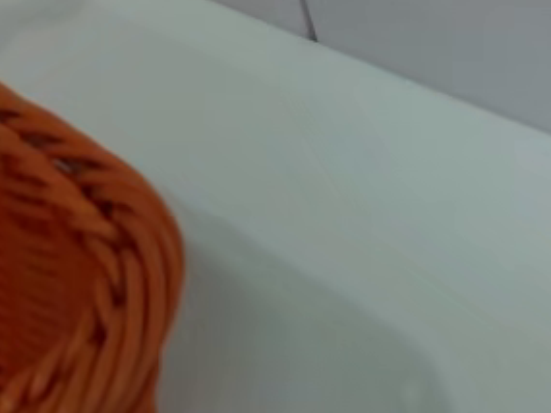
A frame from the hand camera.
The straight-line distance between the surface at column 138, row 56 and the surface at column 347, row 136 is 84 mm.
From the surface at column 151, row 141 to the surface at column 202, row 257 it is 52 mm.
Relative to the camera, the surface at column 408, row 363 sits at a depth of 275 mm.
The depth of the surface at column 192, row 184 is 334 mm.
